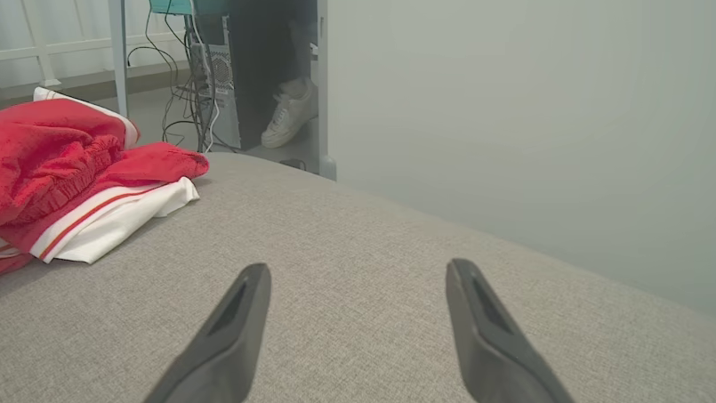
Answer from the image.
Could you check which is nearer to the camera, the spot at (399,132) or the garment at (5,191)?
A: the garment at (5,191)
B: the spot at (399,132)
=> A
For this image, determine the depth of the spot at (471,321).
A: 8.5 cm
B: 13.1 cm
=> A
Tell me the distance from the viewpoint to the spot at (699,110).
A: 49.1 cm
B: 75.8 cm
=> A
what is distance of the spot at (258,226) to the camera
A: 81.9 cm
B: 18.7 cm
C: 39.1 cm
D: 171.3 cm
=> C
